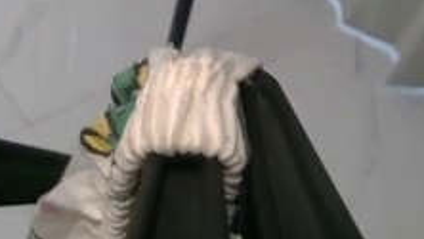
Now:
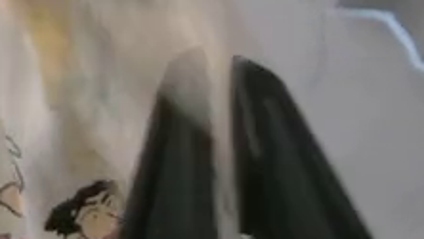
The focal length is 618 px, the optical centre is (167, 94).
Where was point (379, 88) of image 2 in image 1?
out of view
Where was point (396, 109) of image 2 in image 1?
out of view
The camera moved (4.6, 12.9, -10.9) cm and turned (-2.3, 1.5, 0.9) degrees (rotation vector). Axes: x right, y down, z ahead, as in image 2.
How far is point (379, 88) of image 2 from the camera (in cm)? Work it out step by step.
Match in image 1: out of view, so can't triangulate
Estimated depth ≈ 139.3 cm
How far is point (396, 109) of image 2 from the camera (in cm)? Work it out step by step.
Match in image 1: out of view, so can't triangulate
Estimated depth ≈ 136.9 cm
